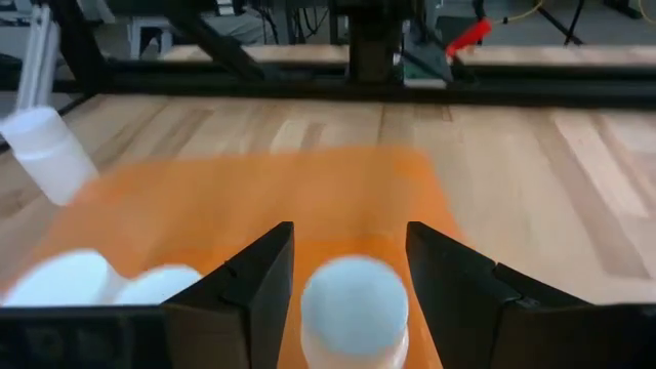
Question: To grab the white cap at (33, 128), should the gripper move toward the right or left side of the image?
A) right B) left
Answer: B) left

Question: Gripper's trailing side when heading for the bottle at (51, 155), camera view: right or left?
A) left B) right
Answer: B) right

